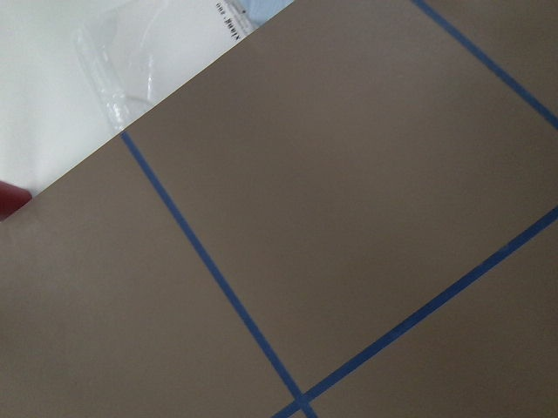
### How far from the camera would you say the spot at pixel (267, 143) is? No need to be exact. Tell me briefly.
479 mm or so.

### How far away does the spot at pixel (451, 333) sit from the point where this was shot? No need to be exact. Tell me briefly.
401 mm.

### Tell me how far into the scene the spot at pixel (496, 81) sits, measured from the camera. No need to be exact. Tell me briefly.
It's about 446 mm away.

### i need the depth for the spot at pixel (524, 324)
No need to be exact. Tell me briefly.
Somewhere near 390 mm.

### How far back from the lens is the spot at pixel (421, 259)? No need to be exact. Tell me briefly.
Looks like 420 mm.

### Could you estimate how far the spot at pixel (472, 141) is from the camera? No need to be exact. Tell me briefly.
It's roughly 436 mm from the lens.

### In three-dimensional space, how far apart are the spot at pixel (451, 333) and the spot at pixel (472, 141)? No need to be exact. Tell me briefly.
204 mm or so.

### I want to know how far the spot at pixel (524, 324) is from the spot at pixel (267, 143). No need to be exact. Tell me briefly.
~327 mm

